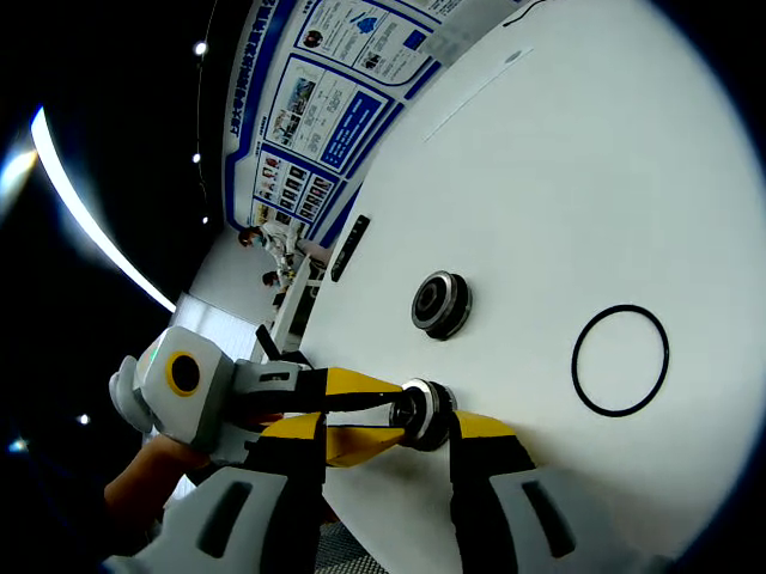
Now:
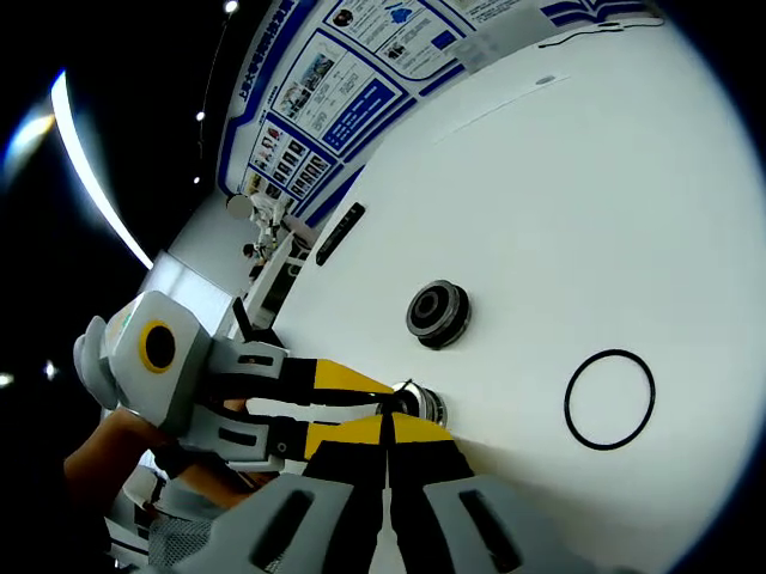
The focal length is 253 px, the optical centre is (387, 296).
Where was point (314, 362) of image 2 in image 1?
[325, 371]
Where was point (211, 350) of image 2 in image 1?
[235, 374]
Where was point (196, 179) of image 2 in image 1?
[205, 219]
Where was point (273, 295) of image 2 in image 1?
[297, 320]
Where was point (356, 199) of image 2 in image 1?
[360, 211]
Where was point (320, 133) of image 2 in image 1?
[317, 154]
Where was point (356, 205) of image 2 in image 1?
[360, 217]
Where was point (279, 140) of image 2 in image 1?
[279, 168]
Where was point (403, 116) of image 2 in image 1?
[394, 123]
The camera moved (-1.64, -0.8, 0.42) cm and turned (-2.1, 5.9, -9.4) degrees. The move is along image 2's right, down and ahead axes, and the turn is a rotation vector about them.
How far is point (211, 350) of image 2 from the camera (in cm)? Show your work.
Match in image 1: (235, 374)
Lens distortion: too large to triangulate
Depth ≈ 14.2 cm
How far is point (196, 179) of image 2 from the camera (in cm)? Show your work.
Match in image 1: (205, 219)
Lens distortion: too large to triangulate
Depth ≈ 280.1 cm
